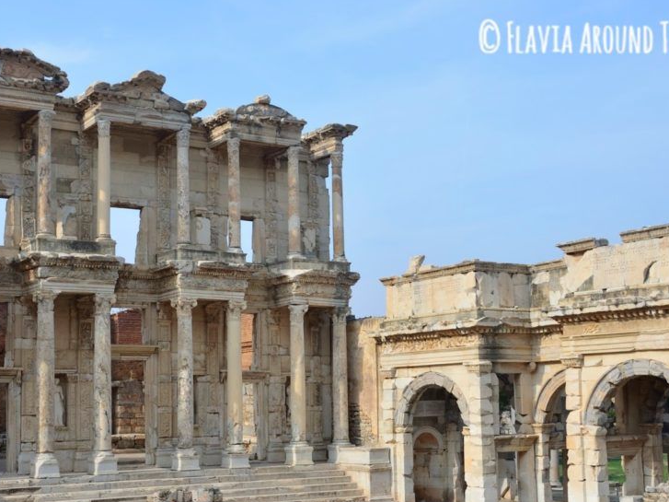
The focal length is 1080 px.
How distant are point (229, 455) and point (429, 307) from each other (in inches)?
236

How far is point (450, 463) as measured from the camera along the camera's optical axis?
88.0ft

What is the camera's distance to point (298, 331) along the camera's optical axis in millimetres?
27213

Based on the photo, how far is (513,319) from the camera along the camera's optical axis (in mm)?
22598

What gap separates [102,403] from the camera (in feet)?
78.8

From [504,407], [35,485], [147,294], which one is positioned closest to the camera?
[35,485]

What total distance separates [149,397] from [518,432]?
9080 mm

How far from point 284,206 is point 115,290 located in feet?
18.6

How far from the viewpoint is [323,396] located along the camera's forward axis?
28.7m

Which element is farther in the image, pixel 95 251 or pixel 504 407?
pixel 504 407

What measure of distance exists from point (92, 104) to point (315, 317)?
26.9 ft

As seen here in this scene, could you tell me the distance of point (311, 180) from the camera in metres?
29.7

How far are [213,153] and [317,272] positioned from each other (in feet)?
13.8

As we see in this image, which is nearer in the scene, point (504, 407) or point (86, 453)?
point (86, 453)

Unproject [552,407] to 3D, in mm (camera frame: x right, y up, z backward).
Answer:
(4605, -3307, -22937)

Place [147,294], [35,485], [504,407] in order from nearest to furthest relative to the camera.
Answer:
1. [35,485]
2. [147,294]
3. [504,407]

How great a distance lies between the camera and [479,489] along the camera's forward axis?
2228 centimetres

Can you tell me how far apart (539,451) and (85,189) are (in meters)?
12.3

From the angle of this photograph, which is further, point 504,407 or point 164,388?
point 504,407

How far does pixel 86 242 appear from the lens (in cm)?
2419

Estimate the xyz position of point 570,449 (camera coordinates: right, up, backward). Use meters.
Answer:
(4.45, -3.72, -20.43)

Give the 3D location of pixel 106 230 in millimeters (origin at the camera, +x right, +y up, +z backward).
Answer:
(-5255, 467, -24640)

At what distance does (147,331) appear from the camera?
86.8ft
